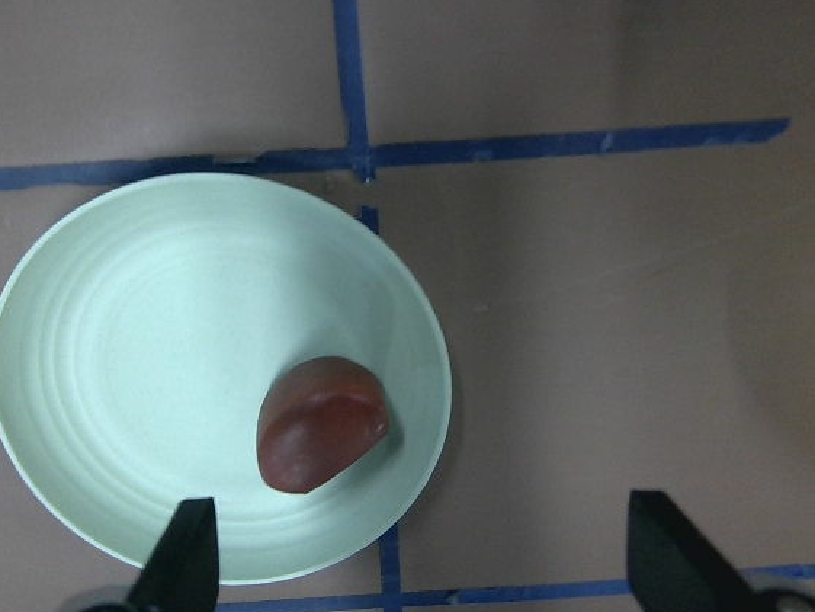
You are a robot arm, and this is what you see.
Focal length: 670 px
how far forward must the claw go to be level with the pale green plate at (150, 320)
In cm, please. Answer in JSON.

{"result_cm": 15.0}

Lateral shift needed to align the end effector with the pale green plate? In cm, please. Answer in JSON. Use signs: + is right.

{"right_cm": -11.2}

Where is the pale green plate vertically relative to where my hand is pointing, in the wrist camera image? In cm, please. Answer in JSON. Positive means up.

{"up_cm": 1.9}

